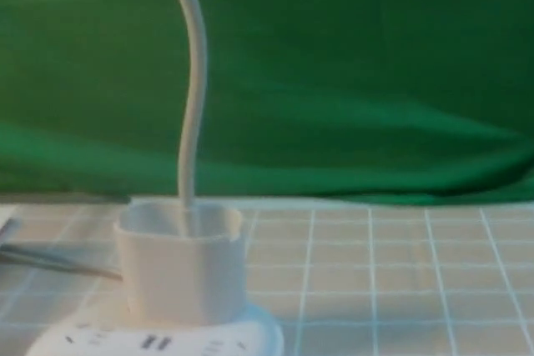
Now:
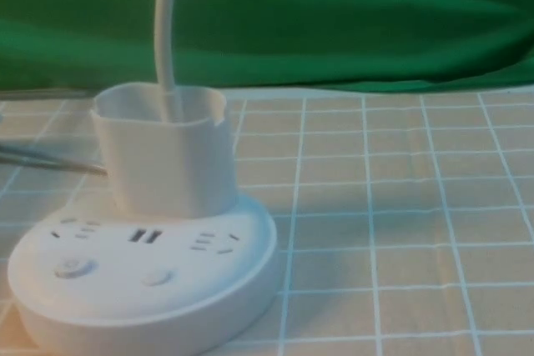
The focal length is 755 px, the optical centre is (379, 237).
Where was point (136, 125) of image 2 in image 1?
[155, 235]
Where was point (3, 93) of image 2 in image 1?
[23, 197]
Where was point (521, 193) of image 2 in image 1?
[522, 307]
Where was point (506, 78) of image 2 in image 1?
[506, 196]
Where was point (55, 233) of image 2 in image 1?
[69, 338]
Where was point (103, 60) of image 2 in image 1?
[123, 169]
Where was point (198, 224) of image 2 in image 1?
[207, 331]
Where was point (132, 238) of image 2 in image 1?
[143, 345]
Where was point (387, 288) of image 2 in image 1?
out of view
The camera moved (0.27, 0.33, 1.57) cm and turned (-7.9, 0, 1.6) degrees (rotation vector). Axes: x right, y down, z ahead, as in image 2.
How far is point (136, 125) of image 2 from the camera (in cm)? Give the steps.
Match in image 1: (155, 235)
Lens distortion: small
Corrected for the turn = (155, 235) rotated by (7.9, 0, -1.6) degrees = (151, 137)
Parallax in x = 151 - 136 = 15 px
Pixels from centre = 151 - 379 = -228 px
Depth = (focal length · move right - pixels from centre · move ahead) / parallax = (755 · 0.27 - (-228) · 1.57) / 15 = (203.85 - (-357.96)) / 15 = 561.81 / 15 = 37.5 cm
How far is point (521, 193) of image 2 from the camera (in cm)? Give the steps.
Match in image 1: (522, 307)
Lens distortion: small
Corrected for the turn = (522, 307) rotated by (7.9, 0, -1.6) degrees = (522, 199)
Parallax in y = 199 - 193 = 6 px, too small to triangulate
Estimated depth ≈ 48.4 cm
